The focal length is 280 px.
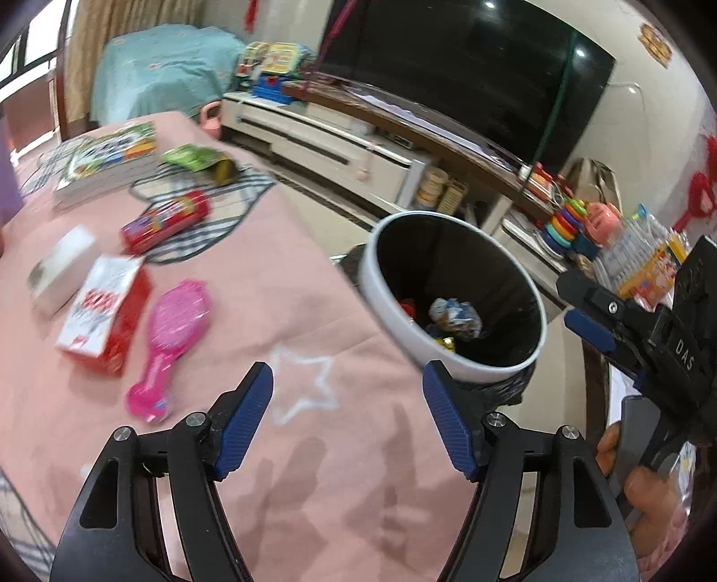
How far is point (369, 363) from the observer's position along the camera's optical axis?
18.7 cm

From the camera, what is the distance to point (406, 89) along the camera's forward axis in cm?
92.5

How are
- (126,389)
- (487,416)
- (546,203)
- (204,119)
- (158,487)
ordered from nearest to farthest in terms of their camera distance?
(487,416) < (158,487) < (126,389) < (546,203) < (204,119)

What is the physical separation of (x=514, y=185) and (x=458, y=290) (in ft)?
2.372

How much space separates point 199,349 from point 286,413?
0.238 feet

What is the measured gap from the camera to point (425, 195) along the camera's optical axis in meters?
1.020

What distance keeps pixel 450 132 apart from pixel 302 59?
0.848 m

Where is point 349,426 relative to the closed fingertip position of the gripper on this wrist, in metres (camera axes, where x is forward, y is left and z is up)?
(0.029, -0.003, -0.048)

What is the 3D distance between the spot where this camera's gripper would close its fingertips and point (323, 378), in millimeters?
52

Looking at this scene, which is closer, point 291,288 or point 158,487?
point 158,487

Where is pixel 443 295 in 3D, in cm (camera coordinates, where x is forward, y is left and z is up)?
(36.8, -13.7, -0.2)

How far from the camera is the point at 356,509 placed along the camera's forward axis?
5.00 inches

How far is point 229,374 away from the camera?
6.38 inches

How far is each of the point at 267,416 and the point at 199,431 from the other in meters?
0.092

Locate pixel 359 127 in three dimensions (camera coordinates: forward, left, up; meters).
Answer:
(0.999, -0.059, 0.692)

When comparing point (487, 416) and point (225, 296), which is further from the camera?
point (225, 296)

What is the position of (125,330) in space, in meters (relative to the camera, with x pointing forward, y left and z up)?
(0.143, 0.149, -0.024)

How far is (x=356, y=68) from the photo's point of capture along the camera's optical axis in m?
0.962

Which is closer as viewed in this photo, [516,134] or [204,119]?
[516,134]

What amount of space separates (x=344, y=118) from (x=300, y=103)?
32.0 cm

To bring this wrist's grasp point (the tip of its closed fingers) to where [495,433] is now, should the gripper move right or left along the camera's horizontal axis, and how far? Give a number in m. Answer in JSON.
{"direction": "right", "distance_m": 0.045}

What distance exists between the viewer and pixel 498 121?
0.798 m

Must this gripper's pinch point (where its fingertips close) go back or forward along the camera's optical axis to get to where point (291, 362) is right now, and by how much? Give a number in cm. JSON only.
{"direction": "forward", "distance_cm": 4.9}

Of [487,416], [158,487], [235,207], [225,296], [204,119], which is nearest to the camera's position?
[487,416]

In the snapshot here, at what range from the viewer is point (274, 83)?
1069 millimetres

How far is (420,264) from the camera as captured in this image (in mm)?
347

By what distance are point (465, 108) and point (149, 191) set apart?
1120 mm
